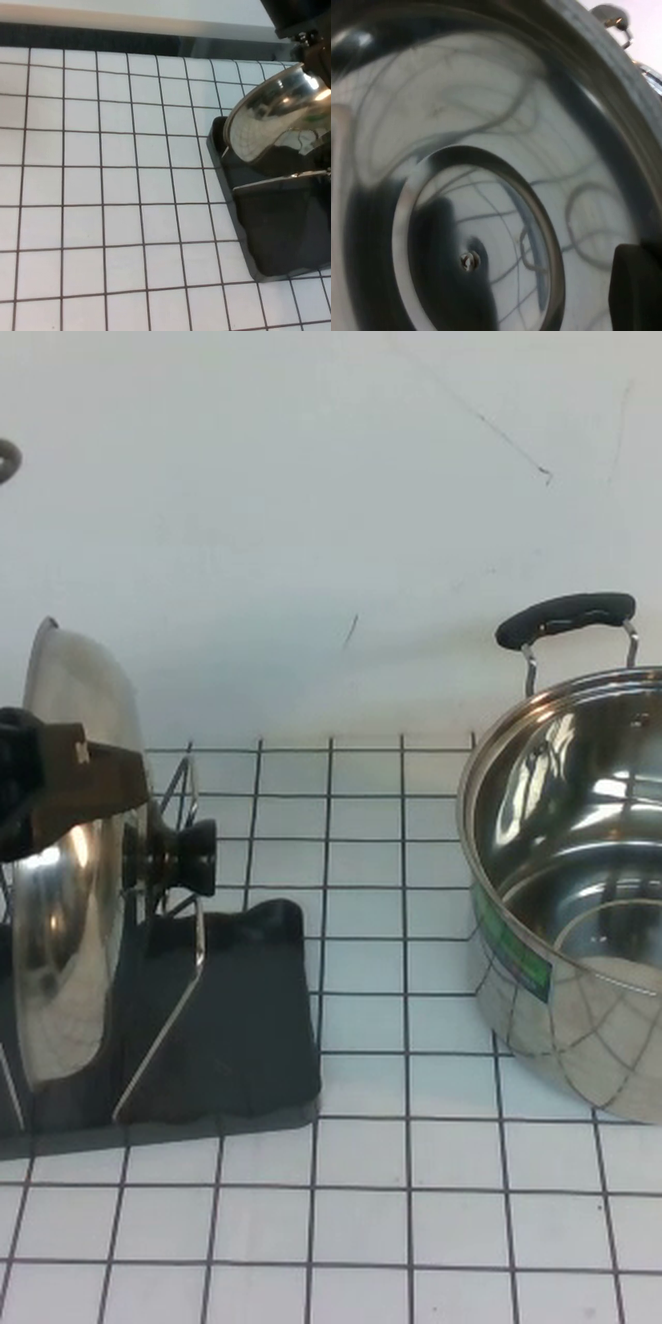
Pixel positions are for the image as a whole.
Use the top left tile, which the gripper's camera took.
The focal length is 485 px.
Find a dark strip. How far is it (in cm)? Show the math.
Position in the image: (99, 33)
Edge pixels: (136, 53), (137, 32)
Apparent size = sqrt((137 - 136)^2 + (53 - 32)^2) = 21 px
Physical size ≈ 3.0 cm
Distance = focal length * physical size / apparent size = 485 * 3.0 / 21 = 69.3 cm
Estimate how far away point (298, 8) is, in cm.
34.3
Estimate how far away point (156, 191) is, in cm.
57.5
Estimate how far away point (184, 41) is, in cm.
73.3
